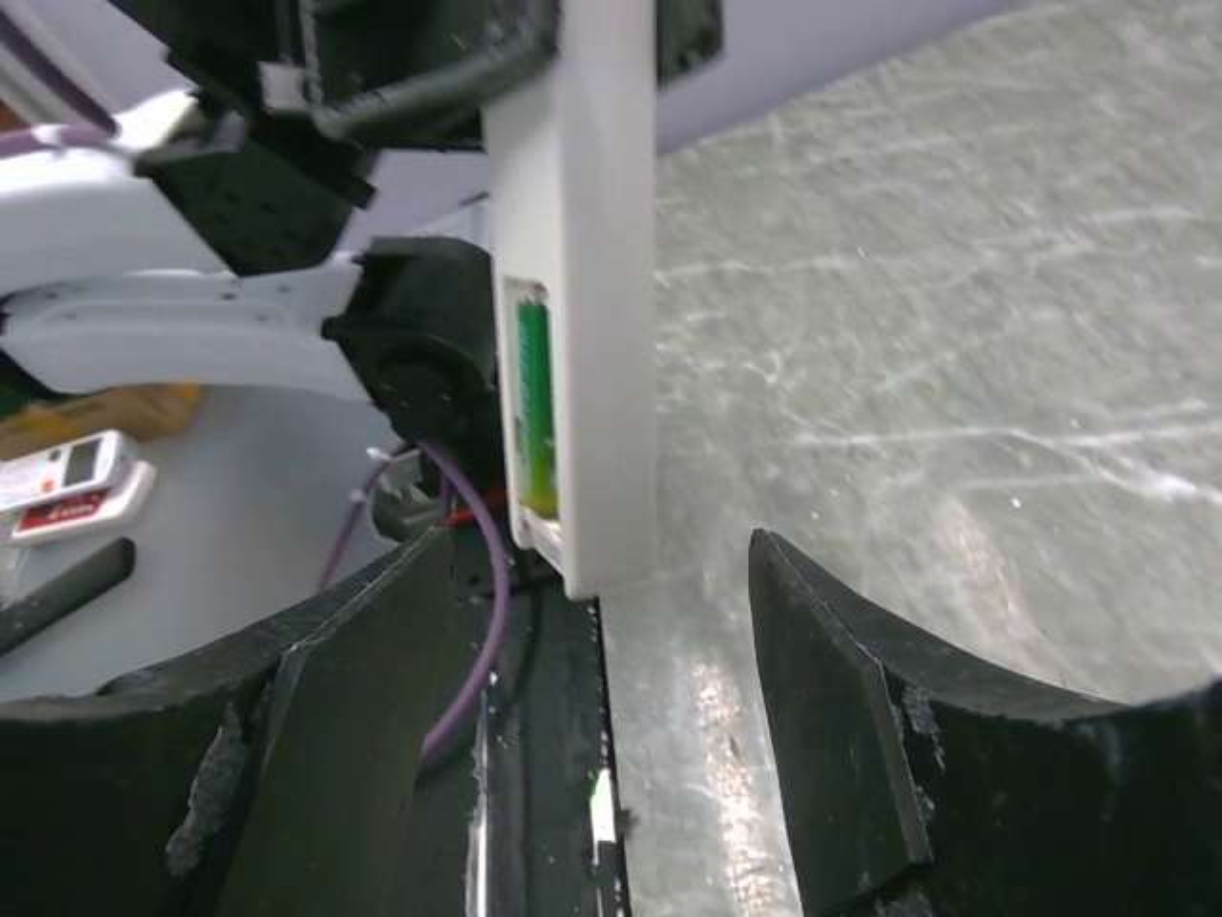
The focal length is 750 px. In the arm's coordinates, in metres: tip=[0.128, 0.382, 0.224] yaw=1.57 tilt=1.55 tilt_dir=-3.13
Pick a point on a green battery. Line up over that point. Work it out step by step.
Green battery: pixel (537, 421)
Going straight down, the gripper lands at: (598, 547)
Gap right in the image: about -0.007 m
Gap up in the image: about 0.022 m
Image right, in the arm's axes = (cos(yaw), sin(yaw)) = (cos(1.57), sin(1.57)) = (0.001, 1.000)
Image up, in the arm's axes = (-sin(yaw), cos(yaw)) = (-1.000, 0.001)
Move = gap right * image right + gap up * image up = -0.007 * (0.001, 1.000) + 0.022 * (-1.000, 0.001) = (-0.022, -0.007) m
Goal = tip + move = (0.128, 0.382) + (-0.022, -0.007) = (0.106, 0.375) m
Distance to move = sqrt((-0.022)^2 + (-0.007)^2) = 0.023 m
Already lined up (within 0.02 m)? 0.023 >= 0.02, so no
